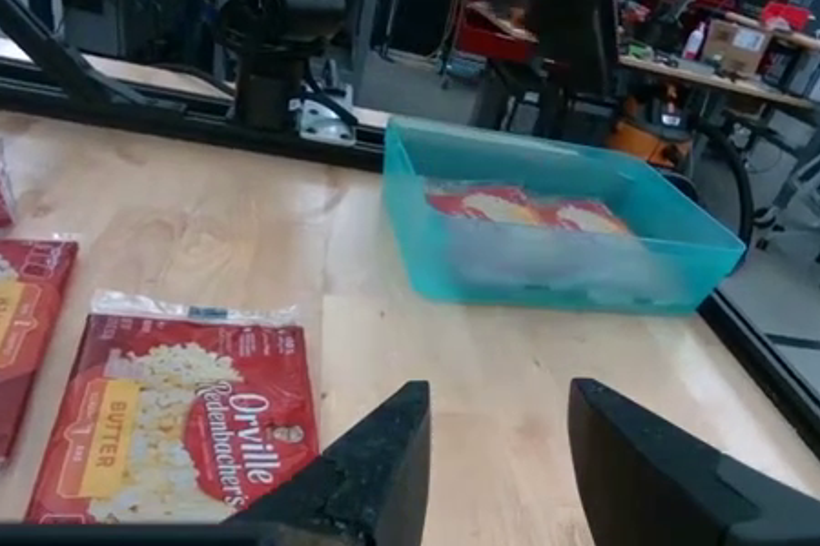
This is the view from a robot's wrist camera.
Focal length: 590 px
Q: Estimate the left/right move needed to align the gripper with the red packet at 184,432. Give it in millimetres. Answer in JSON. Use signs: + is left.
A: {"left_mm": 118}
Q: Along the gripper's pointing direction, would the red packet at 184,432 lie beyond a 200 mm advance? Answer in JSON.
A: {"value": false}
